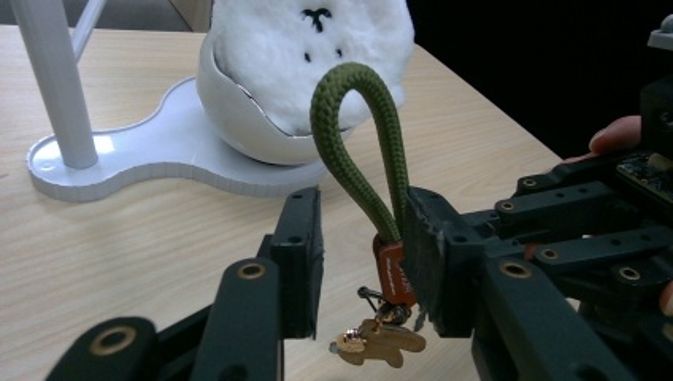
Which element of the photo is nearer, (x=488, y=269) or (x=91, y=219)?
(x=488, y=269)

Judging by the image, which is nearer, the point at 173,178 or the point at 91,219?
the point at 91,219

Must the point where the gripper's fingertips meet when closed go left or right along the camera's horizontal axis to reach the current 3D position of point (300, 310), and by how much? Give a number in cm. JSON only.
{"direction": "left", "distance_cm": 1.8}

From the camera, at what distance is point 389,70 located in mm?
259

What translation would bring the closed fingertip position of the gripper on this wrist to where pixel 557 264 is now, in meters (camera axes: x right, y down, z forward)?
(0.063, 0.018, 0.001)

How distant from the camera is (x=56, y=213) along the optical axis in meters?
0.216

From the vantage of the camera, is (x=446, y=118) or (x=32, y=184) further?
(x=446, y=118)

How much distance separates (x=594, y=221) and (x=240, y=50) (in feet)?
0.704

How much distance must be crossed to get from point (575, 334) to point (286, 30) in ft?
0.765

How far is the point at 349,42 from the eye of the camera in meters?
0.252

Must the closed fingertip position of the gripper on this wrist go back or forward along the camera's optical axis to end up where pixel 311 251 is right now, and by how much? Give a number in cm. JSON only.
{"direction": "back", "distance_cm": 3.1}

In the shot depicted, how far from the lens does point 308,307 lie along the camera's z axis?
79mm

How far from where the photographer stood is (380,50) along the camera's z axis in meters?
0.257

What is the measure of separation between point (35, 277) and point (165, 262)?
6.5 cm

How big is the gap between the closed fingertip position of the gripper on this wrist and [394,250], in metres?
0.020

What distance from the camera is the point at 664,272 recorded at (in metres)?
0.106

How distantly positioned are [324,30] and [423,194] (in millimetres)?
195

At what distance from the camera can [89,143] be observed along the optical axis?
0.741 feet

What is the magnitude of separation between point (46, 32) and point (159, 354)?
0.619ft

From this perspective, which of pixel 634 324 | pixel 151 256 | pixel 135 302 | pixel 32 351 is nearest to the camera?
pixel 634 324

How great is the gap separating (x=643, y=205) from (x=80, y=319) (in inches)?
10.64

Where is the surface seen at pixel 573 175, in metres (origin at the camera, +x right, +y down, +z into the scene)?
(0.107, -0.006, 0.152)

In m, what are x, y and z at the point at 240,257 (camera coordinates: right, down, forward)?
(-0.066, 0.048, 0.241)

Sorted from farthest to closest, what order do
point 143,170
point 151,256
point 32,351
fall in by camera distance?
point 143,170 > point 151,256 > point 32,351

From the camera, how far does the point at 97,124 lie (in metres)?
0.276

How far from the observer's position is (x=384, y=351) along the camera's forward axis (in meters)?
0.137

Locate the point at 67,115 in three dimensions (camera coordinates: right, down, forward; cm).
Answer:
(-15.9, -4.4, 20.3)
